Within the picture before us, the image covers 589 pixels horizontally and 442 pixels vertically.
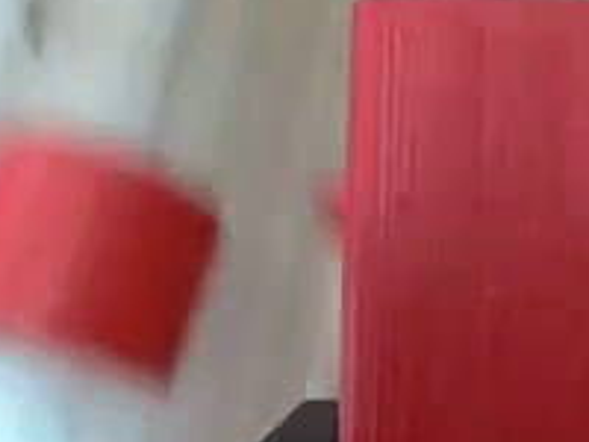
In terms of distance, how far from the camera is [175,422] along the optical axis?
0.498 ft

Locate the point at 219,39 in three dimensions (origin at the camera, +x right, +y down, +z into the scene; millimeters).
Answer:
(-13, -31, 171)

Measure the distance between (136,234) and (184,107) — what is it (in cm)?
3.3

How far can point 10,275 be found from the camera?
13.8 centimetres

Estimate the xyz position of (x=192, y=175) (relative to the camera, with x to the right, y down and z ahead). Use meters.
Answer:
(-0.017, -0.007, 0.164)

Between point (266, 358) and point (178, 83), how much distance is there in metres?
0.050

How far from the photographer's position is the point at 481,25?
8.5 centimetres

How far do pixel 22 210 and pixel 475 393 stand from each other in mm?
83

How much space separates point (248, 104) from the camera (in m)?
0.168

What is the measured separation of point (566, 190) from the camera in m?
0.081

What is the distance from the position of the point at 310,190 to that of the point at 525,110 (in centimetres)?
8.4

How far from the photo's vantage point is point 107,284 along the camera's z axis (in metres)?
0.139

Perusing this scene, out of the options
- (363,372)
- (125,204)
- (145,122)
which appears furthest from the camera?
(145,122)

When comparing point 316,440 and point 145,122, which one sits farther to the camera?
point 145,122

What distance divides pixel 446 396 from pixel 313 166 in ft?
0.296

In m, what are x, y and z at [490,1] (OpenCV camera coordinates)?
(0.018, -0.020, 0.085)

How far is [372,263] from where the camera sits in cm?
8.3

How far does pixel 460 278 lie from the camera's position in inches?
3.20

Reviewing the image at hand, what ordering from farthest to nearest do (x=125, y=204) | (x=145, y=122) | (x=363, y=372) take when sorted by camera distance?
(x=145, y=122), (x=125, y=204), (x=363, y=372)

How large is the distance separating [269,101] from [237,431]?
0.057m

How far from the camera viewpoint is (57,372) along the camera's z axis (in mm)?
152

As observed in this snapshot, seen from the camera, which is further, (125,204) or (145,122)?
(145,122)
